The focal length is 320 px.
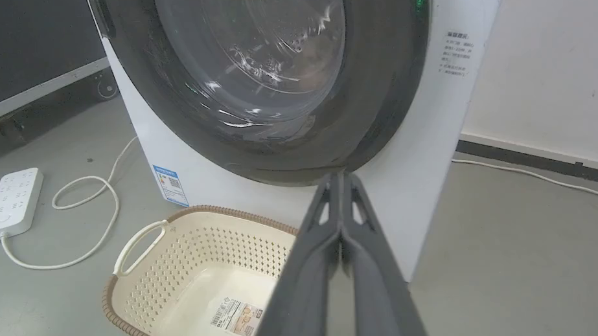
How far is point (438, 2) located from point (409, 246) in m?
0.39

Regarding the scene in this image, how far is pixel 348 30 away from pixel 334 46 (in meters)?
0.08

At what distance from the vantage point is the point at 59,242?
0.78 meters

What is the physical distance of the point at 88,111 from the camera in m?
1.30

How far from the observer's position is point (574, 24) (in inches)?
25.88

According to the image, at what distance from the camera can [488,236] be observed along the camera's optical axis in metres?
0.71

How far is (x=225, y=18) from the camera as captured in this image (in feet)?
1.63

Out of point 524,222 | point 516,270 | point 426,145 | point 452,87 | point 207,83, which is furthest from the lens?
point 524,222

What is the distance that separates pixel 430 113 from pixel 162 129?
1.665 ft

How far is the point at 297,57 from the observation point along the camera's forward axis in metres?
0.48

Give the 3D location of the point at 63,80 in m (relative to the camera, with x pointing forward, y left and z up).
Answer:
(1.133, 0.799, 0.298)

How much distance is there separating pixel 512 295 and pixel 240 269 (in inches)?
21.96

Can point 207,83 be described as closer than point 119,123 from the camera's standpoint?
Yes

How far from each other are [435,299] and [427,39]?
0.52 metres

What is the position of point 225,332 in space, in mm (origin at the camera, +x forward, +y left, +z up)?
(580, 131, -294)

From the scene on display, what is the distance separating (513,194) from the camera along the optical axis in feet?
2.65

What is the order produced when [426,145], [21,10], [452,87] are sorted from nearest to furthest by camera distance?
1. [452,87]
2. [426,145]
3. [21,10]

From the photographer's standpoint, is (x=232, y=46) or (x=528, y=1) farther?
(x=528, y=1)

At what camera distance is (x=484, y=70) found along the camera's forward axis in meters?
0.80

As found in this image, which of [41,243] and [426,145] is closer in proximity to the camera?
[426,145]

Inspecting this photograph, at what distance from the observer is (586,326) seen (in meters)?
0.53

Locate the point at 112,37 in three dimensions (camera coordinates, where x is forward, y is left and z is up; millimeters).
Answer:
(514, 290, 204)

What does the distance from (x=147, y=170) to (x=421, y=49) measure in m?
0.89
